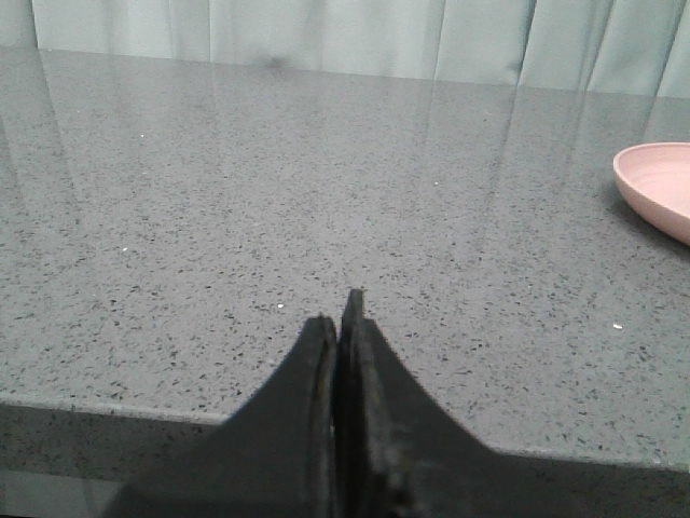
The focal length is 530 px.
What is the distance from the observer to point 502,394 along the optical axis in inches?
8.13

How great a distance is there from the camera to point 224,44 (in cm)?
74.2

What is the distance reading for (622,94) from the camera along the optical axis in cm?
72.6

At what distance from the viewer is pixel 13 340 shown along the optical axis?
0.22m

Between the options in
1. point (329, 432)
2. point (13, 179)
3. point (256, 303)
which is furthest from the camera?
point (13, 179)

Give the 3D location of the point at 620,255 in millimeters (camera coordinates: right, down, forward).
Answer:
(161, 12, 313)

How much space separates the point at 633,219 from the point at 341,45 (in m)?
0.50

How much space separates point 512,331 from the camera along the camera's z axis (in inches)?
9.55

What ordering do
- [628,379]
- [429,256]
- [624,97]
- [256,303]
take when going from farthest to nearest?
1. [624,97]
2. [429,256]
3. [256,303]
4. [628,379]

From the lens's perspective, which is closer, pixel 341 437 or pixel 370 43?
pixel 341 437

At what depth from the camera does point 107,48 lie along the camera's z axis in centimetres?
75.7

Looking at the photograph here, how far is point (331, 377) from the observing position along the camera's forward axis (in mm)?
105

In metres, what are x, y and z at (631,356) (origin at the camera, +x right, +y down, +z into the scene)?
(0.124, 0.053, 0.232)

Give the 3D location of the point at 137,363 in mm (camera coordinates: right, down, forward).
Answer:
(-83, 51, 211)

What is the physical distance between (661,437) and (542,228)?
0.17 m

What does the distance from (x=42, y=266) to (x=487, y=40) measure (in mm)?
630

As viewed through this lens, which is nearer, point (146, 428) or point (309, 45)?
point (146, 428)

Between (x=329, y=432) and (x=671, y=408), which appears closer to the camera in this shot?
(x=329, y=432)

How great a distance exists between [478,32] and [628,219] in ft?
1.44

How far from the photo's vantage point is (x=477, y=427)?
190 mm

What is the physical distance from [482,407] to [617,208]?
0.781 ft

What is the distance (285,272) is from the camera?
276mm

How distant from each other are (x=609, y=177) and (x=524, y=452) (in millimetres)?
314
